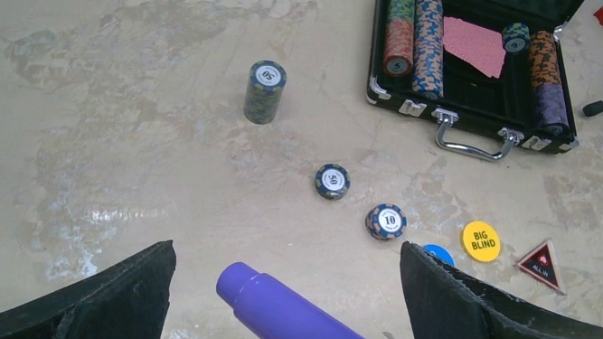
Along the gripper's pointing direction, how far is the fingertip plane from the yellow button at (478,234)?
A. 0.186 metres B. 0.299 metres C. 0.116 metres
A
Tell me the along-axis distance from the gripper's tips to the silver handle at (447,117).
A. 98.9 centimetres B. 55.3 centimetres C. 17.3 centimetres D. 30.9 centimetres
D
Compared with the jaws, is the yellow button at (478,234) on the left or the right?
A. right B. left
A
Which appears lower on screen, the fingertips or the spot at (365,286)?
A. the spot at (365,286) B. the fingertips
A
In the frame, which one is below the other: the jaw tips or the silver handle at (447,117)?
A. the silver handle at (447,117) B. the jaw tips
B
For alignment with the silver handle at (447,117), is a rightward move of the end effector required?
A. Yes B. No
A
